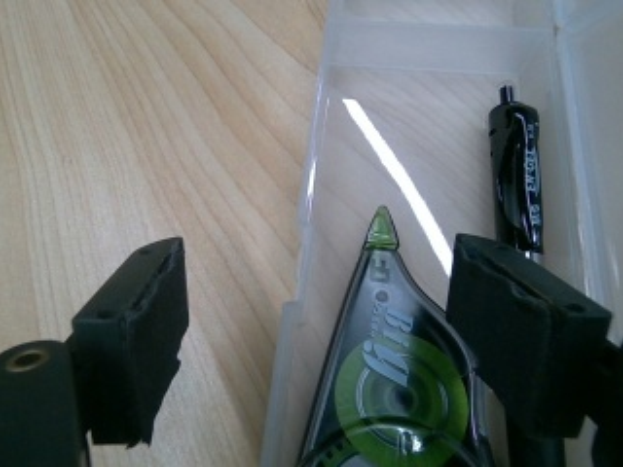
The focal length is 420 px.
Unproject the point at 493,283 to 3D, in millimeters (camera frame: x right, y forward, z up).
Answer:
(32, 77, -9)

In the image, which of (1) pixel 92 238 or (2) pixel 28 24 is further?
(2) pixel 28 24

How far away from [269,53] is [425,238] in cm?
9.2

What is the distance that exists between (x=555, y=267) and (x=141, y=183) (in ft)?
0.43

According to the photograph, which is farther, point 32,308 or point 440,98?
point 440,98

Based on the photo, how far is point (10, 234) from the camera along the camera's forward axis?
13.4 cm

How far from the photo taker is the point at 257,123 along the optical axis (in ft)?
0.49

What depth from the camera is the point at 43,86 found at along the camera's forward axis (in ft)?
0.52

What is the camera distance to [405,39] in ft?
0.52

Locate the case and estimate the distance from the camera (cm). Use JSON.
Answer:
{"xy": [310, 234], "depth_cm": 13.2}

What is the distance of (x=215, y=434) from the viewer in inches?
4.35

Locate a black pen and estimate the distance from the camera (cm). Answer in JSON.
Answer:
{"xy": [518, 179], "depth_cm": 12.4}

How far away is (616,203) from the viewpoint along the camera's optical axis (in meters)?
0.14

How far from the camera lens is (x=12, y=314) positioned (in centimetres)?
12.3

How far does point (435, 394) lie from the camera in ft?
0.30

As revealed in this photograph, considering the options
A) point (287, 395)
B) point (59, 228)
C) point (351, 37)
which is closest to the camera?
point (287, 395)

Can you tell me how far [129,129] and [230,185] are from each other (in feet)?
0.15

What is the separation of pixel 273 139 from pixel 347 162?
0.03 meters

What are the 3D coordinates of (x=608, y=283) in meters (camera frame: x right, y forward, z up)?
(0.084, 0.125, -0.014)
